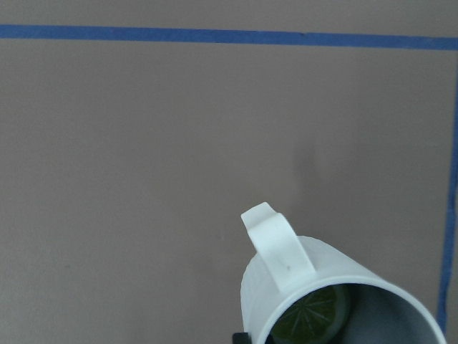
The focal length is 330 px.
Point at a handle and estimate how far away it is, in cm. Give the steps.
Location: (274, 239)
Edge pixels: (259, 253), (294, 233)
Span in pixels = √((294 − 259)² + (253 − 233)²) = 40 px
Actual span ≈ 2.0 cm
Depth = focal length × actual span / span in pixels = 330 × 2.0 / 40 = 16.5 cm
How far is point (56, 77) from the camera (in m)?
0.252
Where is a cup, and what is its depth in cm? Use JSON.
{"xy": [291, 265], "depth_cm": 16.5}
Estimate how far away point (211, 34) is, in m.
0.255
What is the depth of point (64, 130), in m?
0.257
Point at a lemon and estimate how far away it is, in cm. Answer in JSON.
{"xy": [313, 319], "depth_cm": 22.8}
